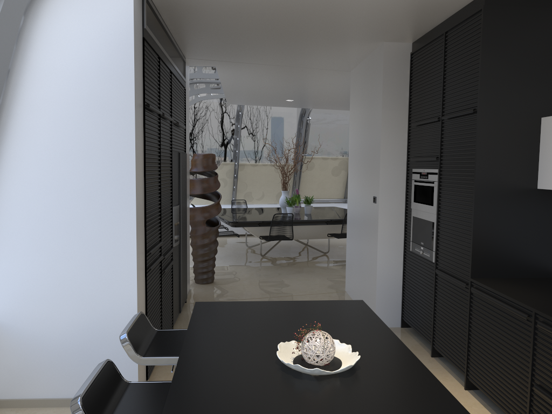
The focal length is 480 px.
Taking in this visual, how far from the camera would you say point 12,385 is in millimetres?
3251

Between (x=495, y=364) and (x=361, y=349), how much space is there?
5.20 feet

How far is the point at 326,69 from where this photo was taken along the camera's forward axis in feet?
20.1

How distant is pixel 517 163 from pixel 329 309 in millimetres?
1872

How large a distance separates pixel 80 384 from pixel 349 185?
4.04 metres

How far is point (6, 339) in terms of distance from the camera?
322 cm

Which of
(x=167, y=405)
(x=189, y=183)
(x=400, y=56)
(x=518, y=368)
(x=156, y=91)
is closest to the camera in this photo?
(x=167, y=405)

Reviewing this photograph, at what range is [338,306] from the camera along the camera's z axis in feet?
9.03

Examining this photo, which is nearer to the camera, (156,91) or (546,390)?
(546,390)

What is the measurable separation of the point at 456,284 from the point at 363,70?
112 inches

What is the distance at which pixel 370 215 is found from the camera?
521 cm

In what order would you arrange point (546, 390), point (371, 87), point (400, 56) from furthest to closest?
point (371, 87)
point (400, 56)
point (546, 390)

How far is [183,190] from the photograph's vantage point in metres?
5.37

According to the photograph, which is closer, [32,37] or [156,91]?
[32,37]

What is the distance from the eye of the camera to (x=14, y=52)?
9.85ft

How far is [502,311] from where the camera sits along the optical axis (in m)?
3.12

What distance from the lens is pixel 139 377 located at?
333cm

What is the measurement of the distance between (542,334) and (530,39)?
206 centimetres

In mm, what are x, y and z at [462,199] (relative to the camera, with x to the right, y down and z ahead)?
(1436, -56, 3674)

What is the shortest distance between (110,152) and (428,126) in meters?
2.77

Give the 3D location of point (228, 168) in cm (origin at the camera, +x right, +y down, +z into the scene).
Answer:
(-112, -90, 1132)

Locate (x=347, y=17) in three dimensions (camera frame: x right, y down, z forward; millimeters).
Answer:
(599, -1576, 3977)
